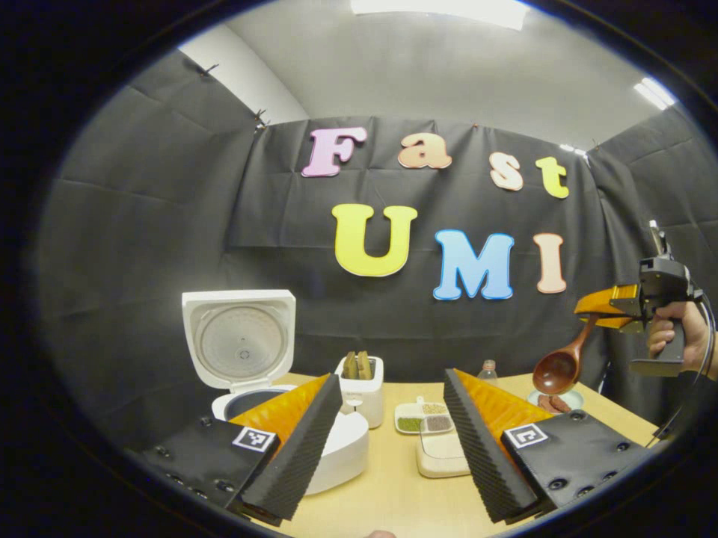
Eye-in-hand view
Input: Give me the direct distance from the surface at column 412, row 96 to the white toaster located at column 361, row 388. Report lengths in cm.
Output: 267.6
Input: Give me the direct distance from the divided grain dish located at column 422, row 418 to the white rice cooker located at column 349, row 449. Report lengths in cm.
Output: 39.5
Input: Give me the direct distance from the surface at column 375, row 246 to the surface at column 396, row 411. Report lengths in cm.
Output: 71.8
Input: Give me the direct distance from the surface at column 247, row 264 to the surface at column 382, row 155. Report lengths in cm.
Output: 85.5
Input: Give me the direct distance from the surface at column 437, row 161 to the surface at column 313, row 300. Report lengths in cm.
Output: 91.5
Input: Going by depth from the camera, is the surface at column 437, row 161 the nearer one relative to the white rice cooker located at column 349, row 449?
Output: No
